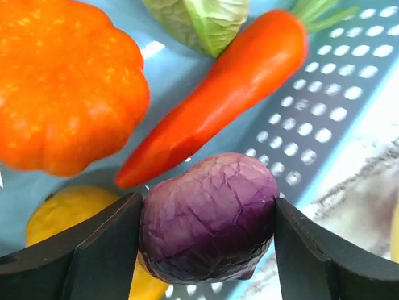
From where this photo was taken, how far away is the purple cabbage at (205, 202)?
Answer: 12.5 cm.
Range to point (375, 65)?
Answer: 16.9 cm.
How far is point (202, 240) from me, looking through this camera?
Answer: 12.1 cm.
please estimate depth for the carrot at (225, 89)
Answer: 18.1 cm.
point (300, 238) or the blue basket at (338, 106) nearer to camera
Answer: Point (300, 238).
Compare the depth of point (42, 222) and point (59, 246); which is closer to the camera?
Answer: Point (59, 246).
